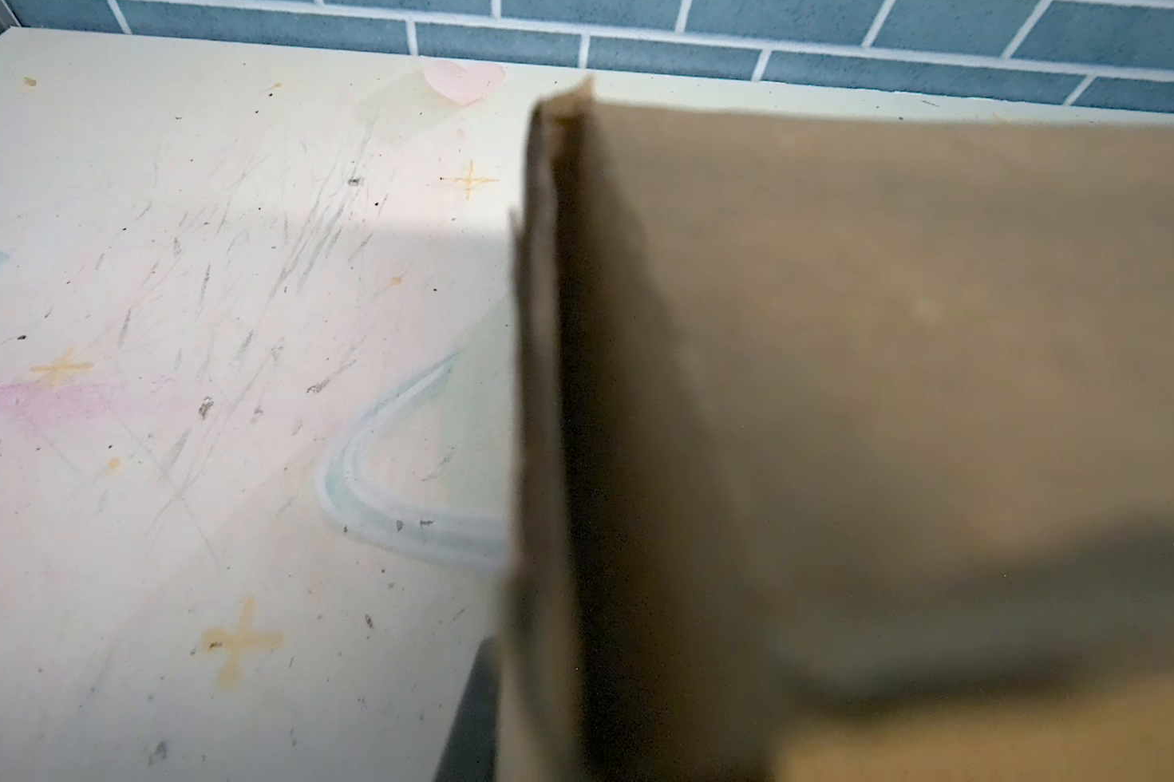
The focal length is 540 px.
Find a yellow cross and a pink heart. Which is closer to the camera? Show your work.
Yellow cross: pixel (239, 640), depth ≈ 16.8 cm
Pink heart: pixel (456, 81), depth ≈ 34.8 cm
Depths: 16.8 < 34.8
Closer to the camera: yellow cross
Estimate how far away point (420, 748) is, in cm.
15.3
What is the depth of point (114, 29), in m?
0.411
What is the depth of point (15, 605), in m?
0.173
